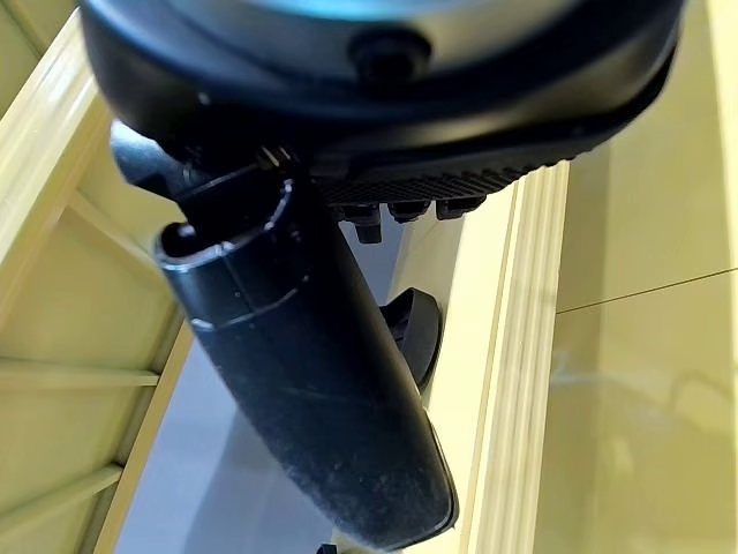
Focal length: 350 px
distance from camera to the surface at (49, 151): 25.5 centimetres
the surface at (436, 463) z-depth: 8.1 centimetres
the surface at (680, 461) depth estimate: 43.3 centimetres
viewer distance to the surface at (416, 382): 39.4 centimetres
